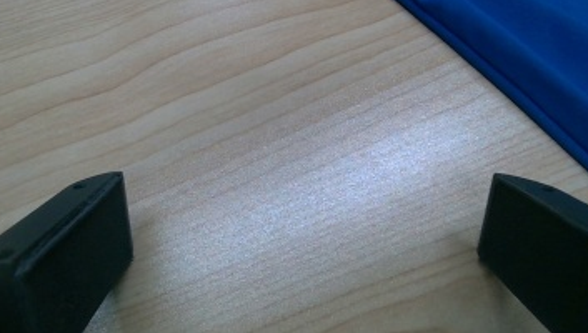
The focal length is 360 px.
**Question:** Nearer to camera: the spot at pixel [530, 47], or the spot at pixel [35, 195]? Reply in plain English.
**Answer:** Pretty sure it's the spot at pixel [35, 195].

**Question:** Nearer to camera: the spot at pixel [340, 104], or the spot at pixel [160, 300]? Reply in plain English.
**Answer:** Pretty sure it's the spot at pixel [160, 300].

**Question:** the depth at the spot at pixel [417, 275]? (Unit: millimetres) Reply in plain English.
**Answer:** 97 millimeters or so.

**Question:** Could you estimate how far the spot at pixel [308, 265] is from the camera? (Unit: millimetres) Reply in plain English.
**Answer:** Roughly 96 millimeters from the viewpoint.

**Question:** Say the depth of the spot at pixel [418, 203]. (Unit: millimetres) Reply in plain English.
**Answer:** Its depth is about 105 millimeters.

